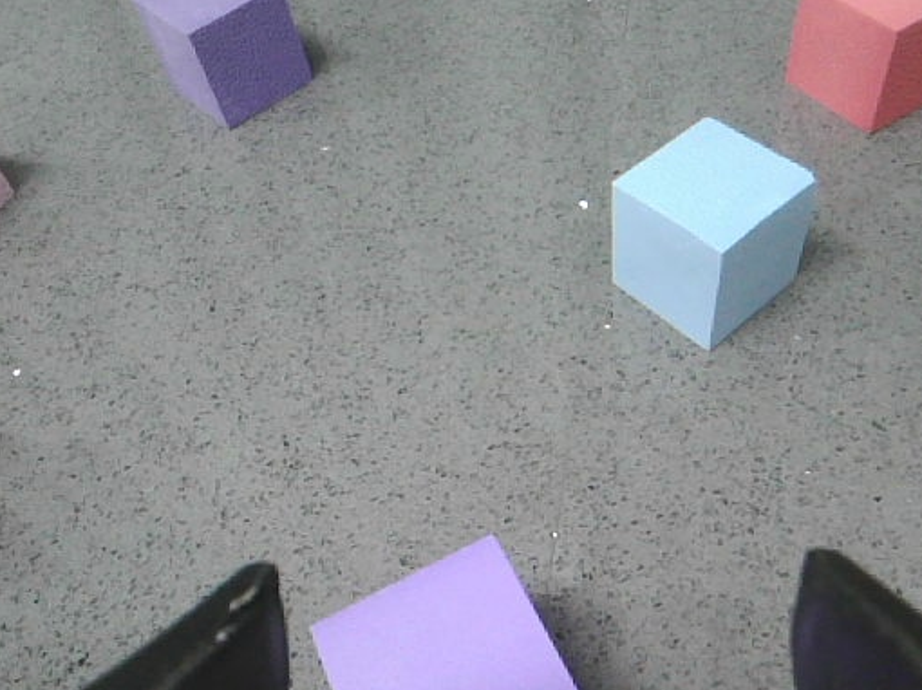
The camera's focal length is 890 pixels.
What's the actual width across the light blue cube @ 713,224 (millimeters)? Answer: 88 millimetres.
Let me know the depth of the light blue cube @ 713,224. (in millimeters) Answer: 350 millimetres.
